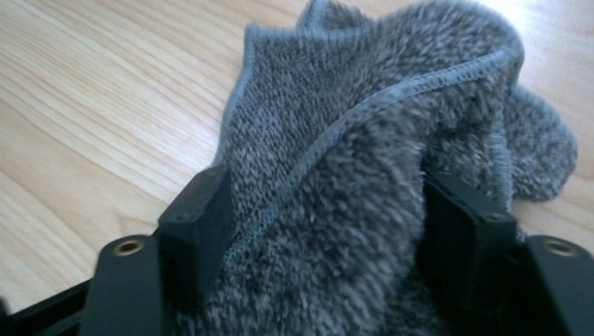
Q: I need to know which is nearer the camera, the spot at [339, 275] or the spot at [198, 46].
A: spot at [339, 275]
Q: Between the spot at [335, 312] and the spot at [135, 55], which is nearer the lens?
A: spot at [335, 312]
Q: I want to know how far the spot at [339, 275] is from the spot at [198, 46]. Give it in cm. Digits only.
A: 12.4
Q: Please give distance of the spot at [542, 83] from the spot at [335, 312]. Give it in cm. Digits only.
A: 15.9
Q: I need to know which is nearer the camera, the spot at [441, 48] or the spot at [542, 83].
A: spot at [441, 48]
